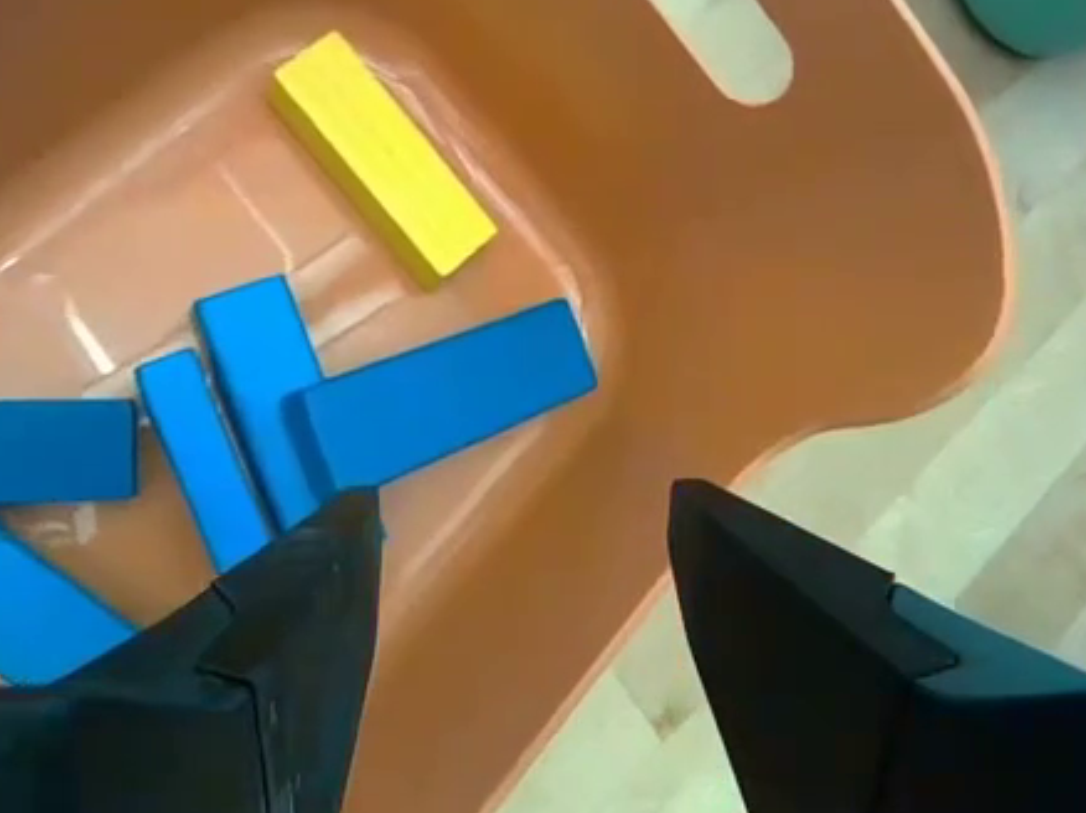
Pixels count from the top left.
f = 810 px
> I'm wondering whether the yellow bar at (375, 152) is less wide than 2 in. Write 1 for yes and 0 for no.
1
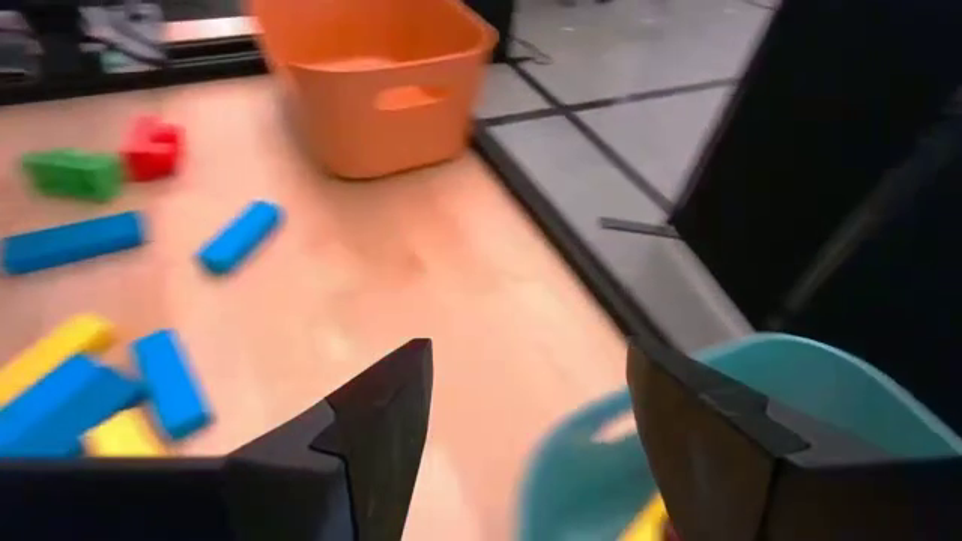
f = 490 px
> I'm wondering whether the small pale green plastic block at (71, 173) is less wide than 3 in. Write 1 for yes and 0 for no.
1
